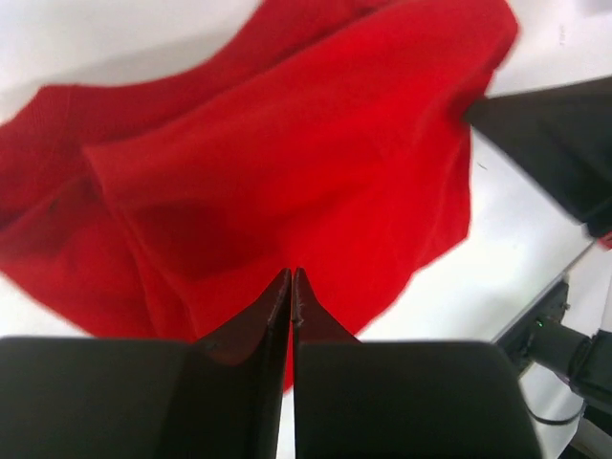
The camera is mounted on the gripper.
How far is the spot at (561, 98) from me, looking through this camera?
Roughly 17.7 cm.
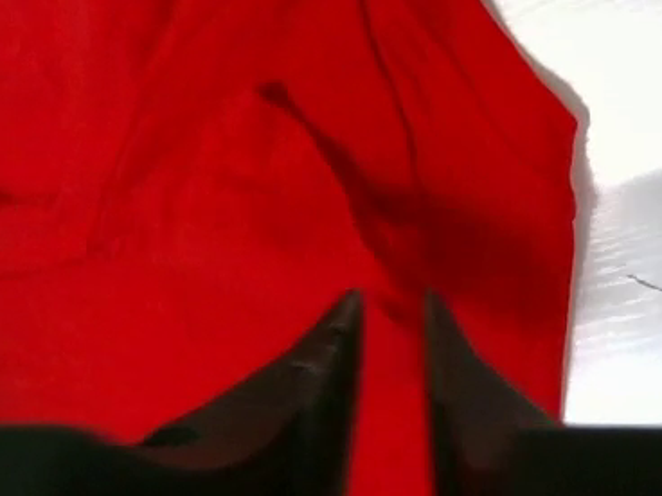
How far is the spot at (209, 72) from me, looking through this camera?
Roughly 28.0 cm.
